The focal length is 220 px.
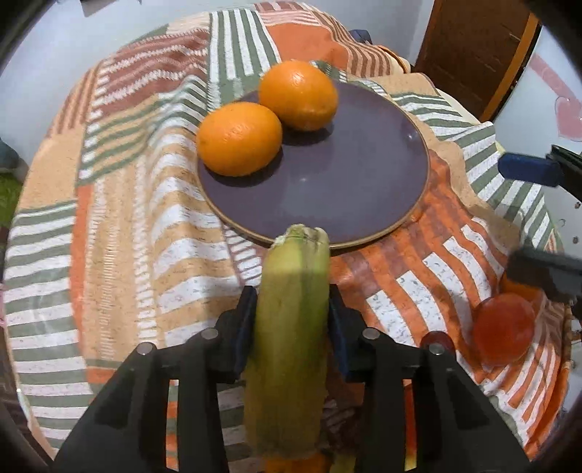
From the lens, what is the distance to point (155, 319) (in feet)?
0.407

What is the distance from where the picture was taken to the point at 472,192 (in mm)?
162

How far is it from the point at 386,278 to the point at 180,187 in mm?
147

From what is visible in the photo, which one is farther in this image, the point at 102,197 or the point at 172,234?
the point at 102,197

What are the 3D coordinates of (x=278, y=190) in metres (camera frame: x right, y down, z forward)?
(-0.010, -0.032, 0.159)

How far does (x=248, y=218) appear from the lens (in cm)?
14.1

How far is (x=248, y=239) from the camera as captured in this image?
143mm

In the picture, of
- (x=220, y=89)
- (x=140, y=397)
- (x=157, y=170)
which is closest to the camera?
(x=140, y=397)

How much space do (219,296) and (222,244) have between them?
0.121 ft

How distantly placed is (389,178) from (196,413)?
0.179 metres

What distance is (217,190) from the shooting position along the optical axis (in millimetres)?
151

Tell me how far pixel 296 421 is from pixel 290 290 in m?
0.059

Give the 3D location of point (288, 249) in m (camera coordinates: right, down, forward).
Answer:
(-0.001, 0.007, 0.103)

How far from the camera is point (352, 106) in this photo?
0.192 m

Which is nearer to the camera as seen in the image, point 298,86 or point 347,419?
point 347,419

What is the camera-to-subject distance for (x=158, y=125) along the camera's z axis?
16.8cm

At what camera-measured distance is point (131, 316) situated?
12.4cm

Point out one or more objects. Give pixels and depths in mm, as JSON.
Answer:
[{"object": "yellow-green corn ear", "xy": [291, 328], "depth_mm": 84}, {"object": "purple plate", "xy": [327, 189], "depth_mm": 159}]
